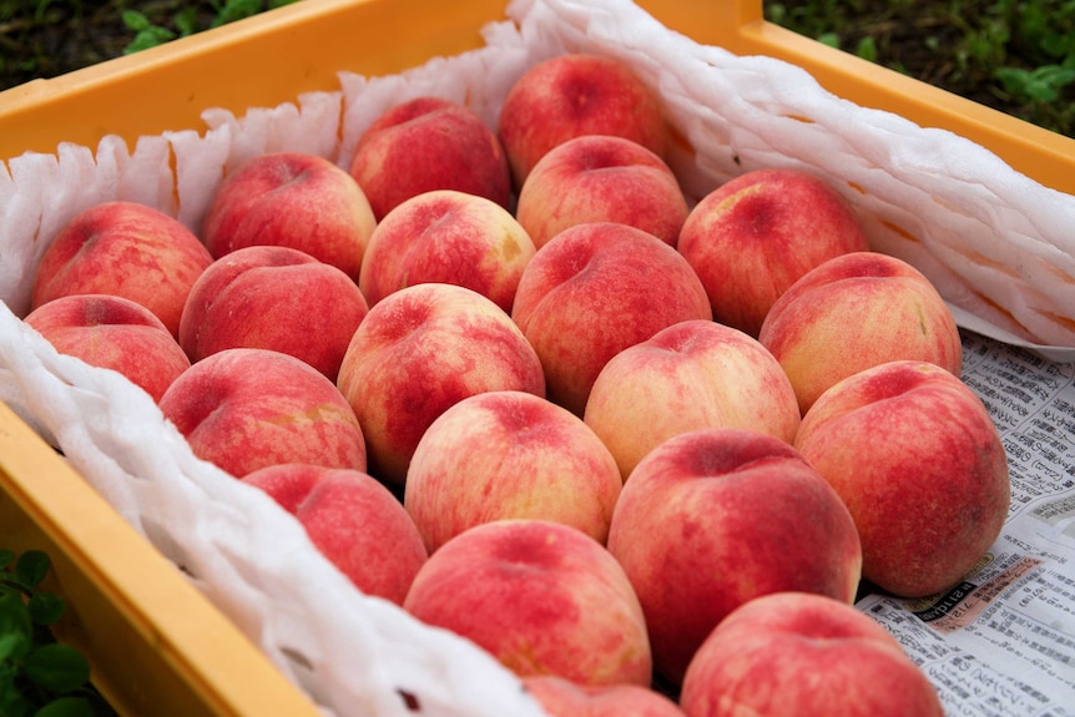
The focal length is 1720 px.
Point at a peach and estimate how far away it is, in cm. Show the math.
Pixel: (726, 534)
Edge pixels: (624, 569), (838, 496)
Size in pixels = √((838 − 624)² + (569 − 496)²) = 226 px
True size ≈ 8.0 cm
Depth = focal length × true size / size in pixels = 1720 × 8.0 / 226 = 60.9 cm
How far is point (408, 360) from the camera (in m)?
0.71
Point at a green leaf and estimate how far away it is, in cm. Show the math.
Pixel: (57, 668)
Edge pixels: (24, 664), (89, 672)
Size in pixels = √((89 − 24)² + (672 − 664)²) = 65 px
True size ≈ 2.3 cm
Depth = focal length × true size / size in pixels = 1720 × 2.3 / 65 = 60.9 cm
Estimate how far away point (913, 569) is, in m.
0.67
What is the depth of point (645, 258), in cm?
74.5
